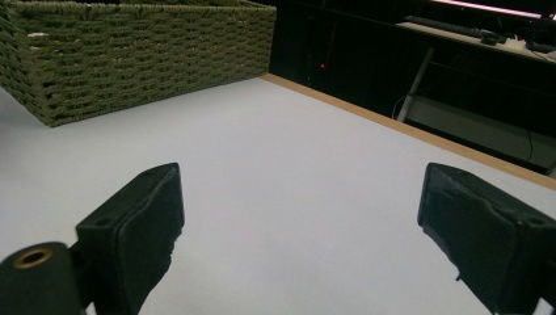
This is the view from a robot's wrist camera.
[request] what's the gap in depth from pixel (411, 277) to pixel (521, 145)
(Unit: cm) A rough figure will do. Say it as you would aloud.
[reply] one hundred twenty-four centimetres
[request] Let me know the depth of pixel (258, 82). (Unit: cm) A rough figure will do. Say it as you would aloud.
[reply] fifty-three centimetres
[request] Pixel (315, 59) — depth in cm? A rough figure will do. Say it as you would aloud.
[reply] two hundred three centimetres
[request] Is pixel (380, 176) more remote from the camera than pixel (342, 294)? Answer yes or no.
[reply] yes
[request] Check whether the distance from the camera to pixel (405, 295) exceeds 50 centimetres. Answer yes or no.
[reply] no
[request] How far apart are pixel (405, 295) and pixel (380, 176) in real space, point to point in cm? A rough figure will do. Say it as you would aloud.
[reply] fifteen centimetres
